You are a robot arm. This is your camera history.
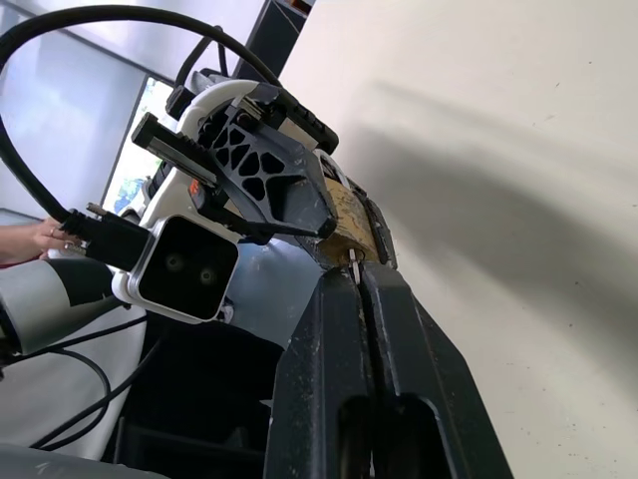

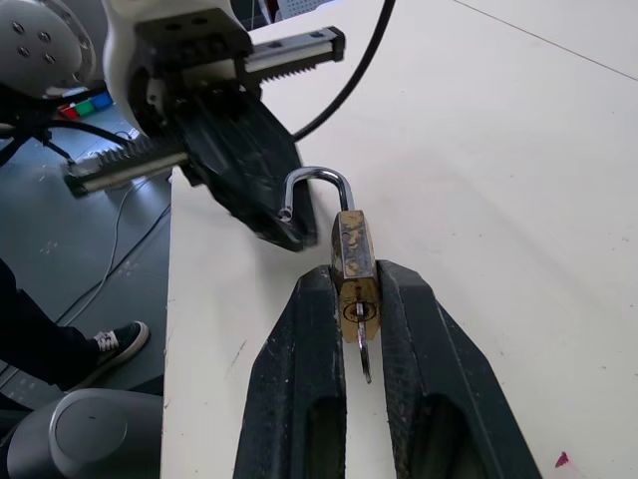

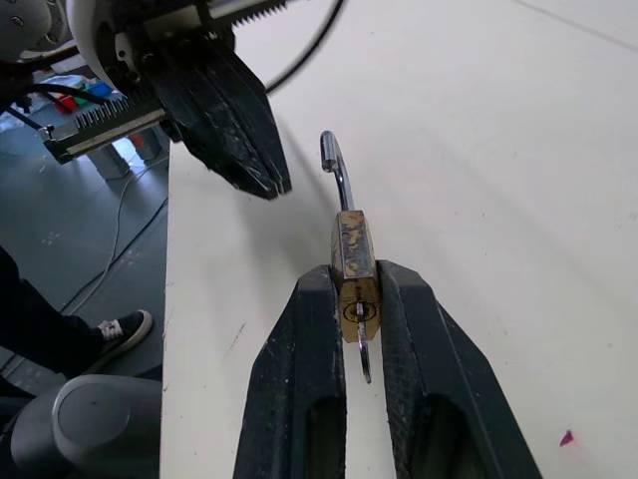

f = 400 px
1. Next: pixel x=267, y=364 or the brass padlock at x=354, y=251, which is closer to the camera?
Pixel x=267, y=364.
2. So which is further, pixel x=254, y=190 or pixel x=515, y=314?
Pixel x=515, y=314.
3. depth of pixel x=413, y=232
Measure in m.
0.219m.
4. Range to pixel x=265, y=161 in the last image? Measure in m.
0.114m.
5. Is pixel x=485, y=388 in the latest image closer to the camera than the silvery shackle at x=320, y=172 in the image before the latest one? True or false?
True.
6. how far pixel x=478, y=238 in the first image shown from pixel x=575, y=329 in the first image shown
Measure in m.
0.062m.
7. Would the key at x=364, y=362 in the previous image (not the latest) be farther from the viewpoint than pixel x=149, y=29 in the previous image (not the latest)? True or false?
False.
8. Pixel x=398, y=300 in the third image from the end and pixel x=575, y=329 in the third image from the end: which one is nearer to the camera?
Pixel x=398, y=300 in the third image from the end.
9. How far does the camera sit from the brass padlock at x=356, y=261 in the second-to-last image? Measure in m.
0.094m.
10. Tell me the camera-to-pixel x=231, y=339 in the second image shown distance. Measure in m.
0.209m.
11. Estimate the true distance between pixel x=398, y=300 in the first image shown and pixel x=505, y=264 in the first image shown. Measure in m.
0.126m.
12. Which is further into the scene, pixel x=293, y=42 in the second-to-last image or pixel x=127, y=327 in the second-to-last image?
Pixel x=127, y=327 in the second-to-last image.
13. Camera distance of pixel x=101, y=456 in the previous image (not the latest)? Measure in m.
0.306m.
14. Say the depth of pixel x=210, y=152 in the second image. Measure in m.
0.128m.
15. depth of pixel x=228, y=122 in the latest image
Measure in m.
0.121m.
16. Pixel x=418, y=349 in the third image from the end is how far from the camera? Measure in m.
0.064m.
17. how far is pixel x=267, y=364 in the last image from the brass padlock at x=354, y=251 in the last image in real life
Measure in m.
0.040m.
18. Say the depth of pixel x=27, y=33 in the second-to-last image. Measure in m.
0.196m.
